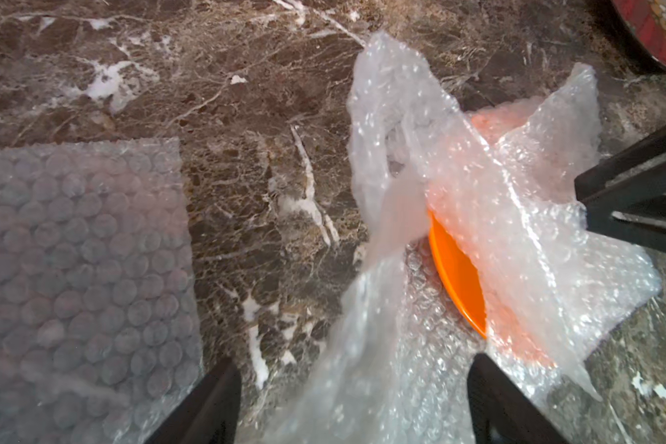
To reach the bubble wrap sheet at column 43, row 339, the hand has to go left.
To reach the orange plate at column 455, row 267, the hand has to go right.
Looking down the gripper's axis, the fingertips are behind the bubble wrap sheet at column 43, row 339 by 0.03 m.
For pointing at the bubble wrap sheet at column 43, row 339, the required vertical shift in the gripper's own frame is down.
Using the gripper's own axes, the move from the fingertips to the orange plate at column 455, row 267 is 0.06 m right, 0.04 m down and 0.09 m forward.
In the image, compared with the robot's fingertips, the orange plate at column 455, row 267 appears higher.
